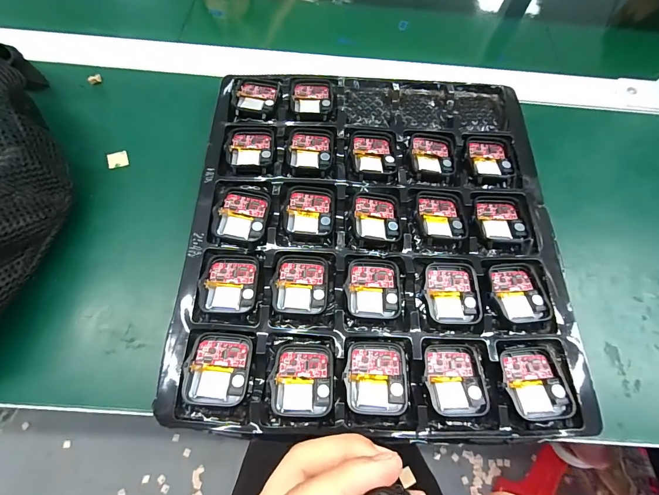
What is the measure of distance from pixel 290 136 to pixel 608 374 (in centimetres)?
29.9

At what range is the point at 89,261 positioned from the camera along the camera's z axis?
249 millimetres

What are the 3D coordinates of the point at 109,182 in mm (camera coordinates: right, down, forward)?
(-185, -54, 278)

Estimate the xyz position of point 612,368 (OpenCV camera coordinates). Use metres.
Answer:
(0.205, 0.087, 0.239)

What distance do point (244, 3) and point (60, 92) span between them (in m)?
1.058

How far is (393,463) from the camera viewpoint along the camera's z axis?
14.1 cm

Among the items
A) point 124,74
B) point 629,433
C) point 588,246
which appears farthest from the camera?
point 124,74

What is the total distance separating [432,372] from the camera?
21.0 centimetres

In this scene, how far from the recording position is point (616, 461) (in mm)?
881

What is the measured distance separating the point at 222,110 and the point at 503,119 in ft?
0.804

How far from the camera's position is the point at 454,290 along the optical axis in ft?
0.753

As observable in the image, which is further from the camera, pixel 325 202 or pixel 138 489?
pixel 138 489

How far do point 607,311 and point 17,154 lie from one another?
1.437 feet

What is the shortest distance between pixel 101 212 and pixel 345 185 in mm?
196

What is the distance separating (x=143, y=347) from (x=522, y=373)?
255 millimetres

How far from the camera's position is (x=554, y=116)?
0.323 m

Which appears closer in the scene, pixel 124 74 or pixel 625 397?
pixel 625 397

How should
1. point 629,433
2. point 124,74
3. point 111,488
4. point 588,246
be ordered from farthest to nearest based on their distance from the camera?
1. point 111,488
2. point 124,74
3. point 588,246
4. point 629,433

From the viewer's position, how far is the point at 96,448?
789 mm

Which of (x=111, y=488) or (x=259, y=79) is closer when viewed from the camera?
(x=259, y=79)

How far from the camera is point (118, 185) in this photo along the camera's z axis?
10.91 inches

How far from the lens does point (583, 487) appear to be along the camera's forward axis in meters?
0.867

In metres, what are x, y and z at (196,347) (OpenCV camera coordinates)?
(-0.084, 0.063, 0.208)
